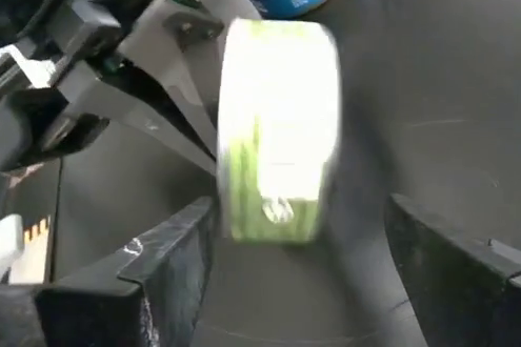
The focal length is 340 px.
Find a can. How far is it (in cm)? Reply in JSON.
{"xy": [279, 121], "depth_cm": 11.1}
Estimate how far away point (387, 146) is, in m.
0.161
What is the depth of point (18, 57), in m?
0.320
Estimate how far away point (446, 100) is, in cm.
15.7
